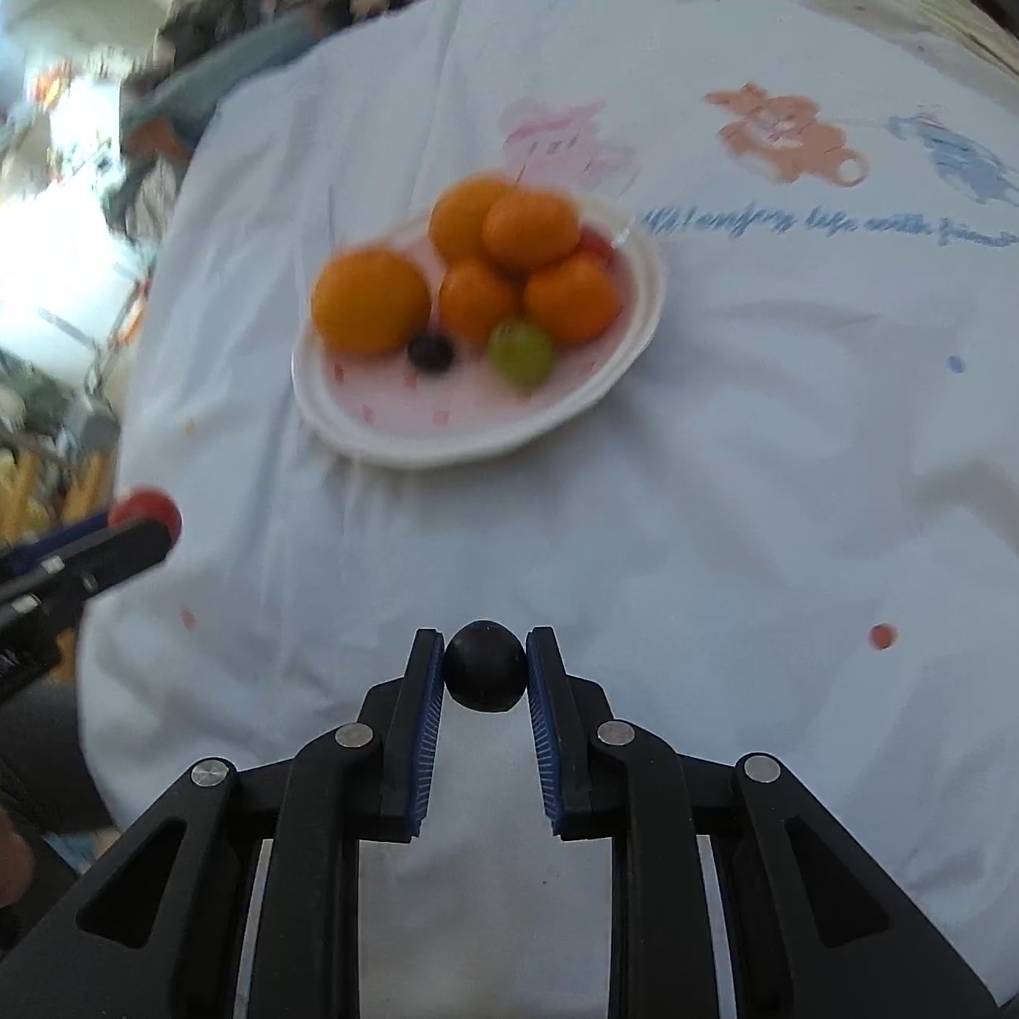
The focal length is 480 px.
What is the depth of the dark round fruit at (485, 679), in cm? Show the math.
Real size ~ 2.4 cm
Endpoints: (485, 620), (485, 712)
Apparent size = 712 - 620 = 92 px
Distance from the camera = focal length * real size / apparent size = 480 * 2.4 / 92 = 12.5 cm
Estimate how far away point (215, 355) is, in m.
0.286
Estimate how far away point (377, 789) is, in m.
0.070
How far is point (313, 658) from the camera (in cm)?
20.4
